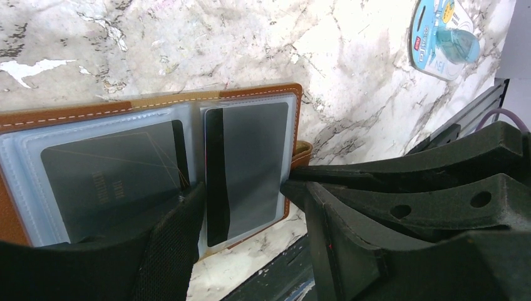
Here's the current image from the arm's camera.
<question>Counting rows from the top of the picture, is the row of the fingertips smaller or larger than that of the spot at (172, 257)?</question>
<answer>Smaller</answer>
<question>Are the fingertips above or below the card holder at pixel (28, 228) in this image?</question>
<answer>Above</answer>
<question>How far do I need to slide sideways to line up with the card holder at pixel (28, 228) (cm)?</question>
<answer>Left 8.0 cm</answer>
